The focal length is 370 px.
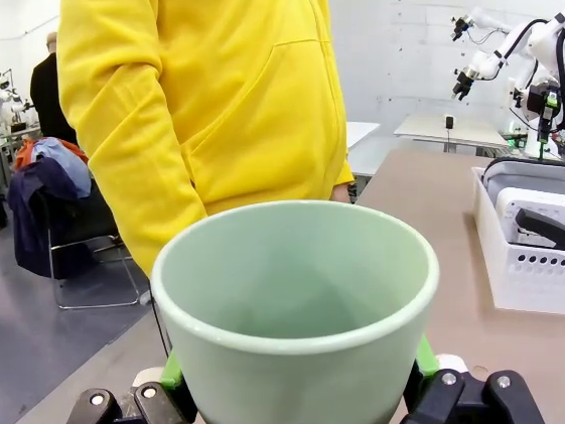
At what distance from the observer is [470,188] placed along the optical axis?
0.651m

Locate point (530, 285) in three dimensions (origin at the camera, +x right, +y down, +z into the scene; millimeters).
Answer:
(239, 69, 290)

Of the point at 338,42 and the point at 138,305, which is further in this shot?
the point at 338,42

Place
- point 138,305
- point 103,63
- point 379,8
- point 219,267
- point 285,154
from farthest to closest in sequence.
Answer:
1. point 379,8
2. point 138,305
3. point 285,154
4. point 103,63
5. point 219,267

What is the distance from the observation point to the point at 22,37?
387.8 cm

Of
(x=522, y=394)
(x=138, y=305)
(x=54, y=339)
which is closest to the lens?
(x=522, y=394)

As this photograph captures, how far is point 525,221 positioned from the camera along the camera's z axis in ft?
1.227

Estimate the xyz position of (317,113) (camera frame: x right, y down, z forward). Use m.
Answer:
(0.043, -0.120, 0.434)

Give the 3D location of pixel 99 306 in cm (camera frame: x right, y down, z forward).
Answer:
(-95.0, 49.0, 168.8)

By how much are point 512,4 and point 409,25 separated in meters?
0.953

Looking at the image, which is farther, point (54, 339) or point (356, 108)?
point (356, 108)

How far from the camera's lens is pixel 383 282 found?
11.6 cm

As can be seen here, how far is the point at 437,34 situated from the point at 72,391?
3.370 m

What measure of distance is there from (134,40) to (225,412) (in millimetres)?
323

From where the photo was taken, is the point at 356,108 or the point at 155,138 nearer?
the point at 155,138

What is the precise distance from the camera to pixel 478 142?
1582 millimetres

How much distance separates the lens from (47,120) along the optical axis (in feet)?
7.922

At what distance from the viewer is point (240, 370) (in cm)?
6.9

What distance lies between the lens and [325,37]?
0.460 meters

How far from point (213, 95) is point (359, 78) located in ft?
9.580

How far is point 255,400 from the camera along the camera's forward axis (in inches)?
2.86

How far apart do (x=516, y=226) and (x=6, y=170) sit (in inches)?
183.92

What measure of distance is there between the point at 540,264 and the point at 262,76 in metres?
0.342
